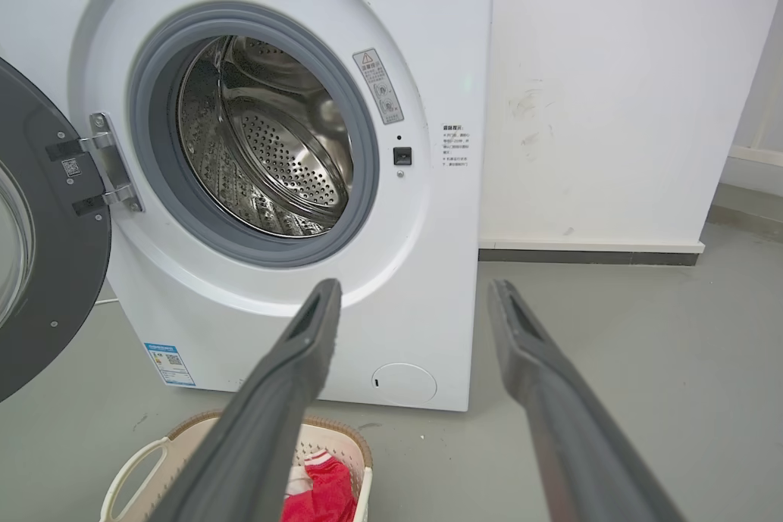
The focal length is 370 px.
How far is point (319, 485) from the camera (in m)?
0.53
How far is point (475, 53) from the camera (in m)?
0.38
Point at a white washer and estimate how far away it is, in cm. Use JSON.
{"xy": [223, 256], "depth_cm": 58.8}
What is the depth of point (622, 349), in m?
0.83
